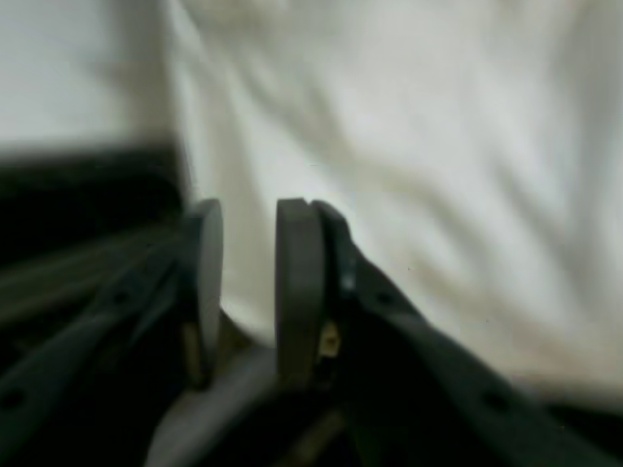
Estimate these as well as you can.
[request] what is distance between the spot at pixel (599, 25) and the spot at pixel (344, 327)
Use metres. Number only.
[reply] 0.149
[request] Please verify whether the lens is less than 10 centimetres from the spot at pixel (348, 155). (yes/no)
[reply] no
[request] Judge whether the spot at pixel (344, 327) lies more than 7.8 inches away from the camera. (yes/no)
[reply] no
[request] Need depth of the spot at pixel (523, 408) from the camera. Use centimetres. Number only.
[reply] 6.3
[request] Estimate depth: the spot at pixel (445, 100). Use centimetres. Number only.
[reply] 19.5
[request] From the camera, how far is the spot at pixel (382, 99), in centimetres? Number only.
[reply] 20.8
